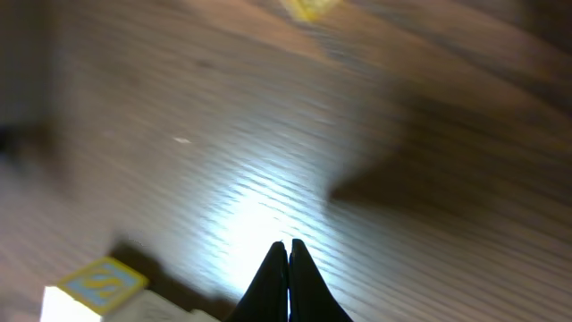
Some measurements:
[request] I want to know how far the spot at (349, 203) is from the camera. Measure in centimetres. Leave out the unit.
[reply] 11.5
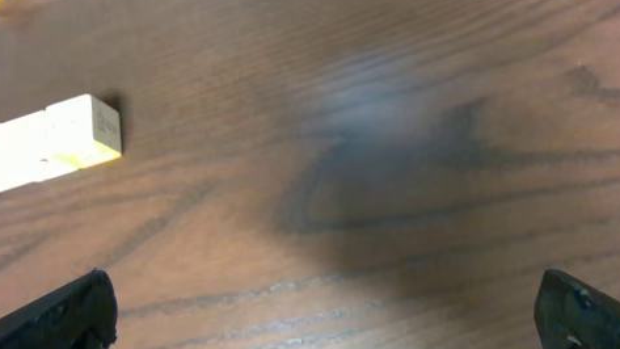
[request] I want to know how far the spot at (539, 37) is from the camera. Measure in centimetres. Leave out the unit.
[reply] 23.2
